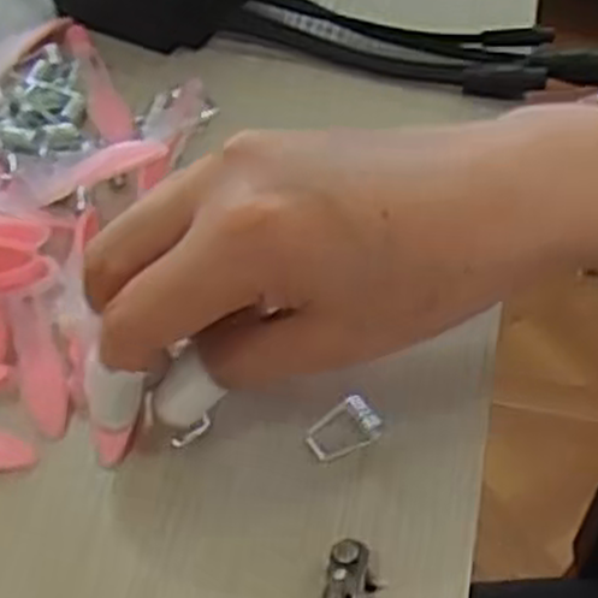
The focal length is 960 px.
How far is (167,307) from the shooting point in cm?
24.4

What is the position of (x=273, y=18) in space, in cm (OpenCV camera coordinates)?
(-1.1, -11.8, 43.3)

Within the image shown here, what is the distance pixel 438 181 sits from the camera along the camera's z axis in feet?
0.829

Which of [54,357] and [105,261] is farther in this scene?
[54,357]

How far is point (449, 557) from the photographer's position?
274 millimetres

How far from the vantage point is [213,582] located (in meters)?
0.265

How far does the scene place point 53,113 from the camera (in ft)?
1.300

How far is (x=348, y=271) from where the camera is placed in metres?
0.240

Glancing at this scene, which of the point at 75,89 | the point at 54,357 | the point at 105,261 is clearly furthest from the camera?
the point at 75,89

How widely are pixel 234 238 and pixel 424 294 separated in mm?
51

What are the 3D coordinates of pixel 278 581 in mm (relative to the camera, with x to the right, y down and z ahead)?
(-6, 81, 267)

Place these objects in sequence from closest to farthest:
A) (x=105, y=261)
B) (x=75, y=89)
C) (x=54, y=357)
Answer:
(x=105, y=261) < (x=54, y=357) < (x=75, y=89)

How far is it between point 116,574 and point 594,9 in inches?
58.71

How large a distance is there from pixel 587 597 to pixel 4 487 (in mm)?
313

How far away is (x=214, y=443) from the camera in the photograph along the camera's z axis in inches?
11.79

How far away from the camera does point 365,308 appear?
0.246 metres

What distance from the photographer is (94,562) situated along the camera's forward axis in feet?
0.883

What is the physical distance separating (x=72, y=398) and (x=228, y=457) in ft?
0.174

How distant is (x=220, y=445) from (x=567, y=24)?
1406mm

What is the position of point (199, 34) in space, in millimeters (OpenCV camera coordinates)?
(-43, -112, 433)

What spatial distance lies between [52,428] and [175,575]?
6.7cm

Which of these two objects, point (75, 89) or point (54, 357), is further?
point (75, 89)
